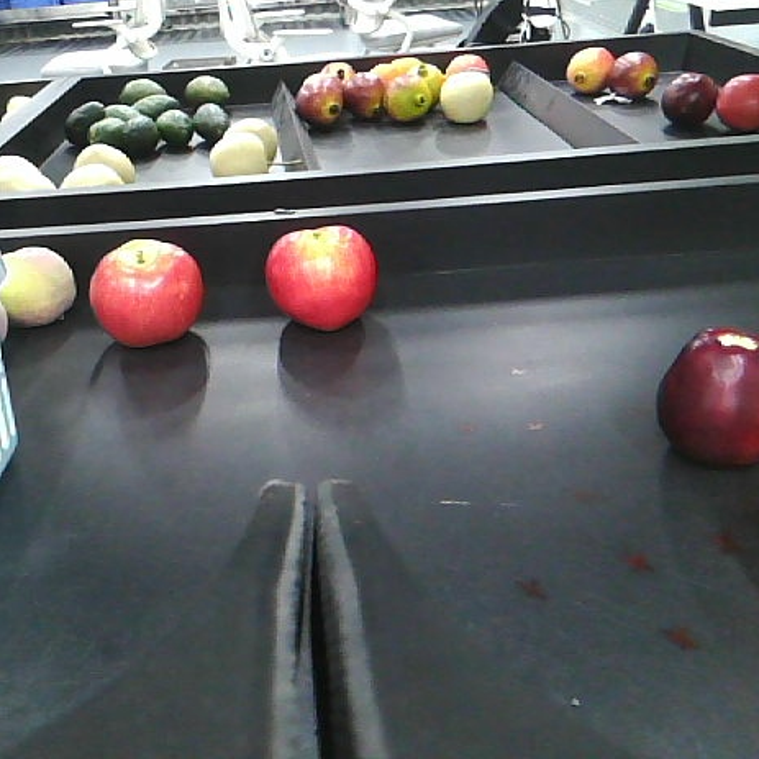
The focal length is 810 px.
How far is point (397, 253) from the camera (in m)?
0.829
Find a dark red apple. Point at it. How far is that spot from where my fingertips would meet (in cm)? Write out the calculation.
Where the fingertips would meet: pixel (309, 542), depth ≈ 12.0 cm
Dark red apple: pixel (723, 399), depth ≈ 49.3 cm
Forward = object depth - fingertip depth = 49.3 - 12.0 = 37.3 cm
Right of the fingertips ≈ 25.0 cm
Down from the fingertips ≈ 0.5 cm
Distance = √(forward² + right² + down²) = √(37.3² + 25.0² + 0.5²) = 44.9 cm
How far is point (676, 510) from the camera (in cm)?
49.5
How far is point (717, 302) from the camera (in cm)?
73.5
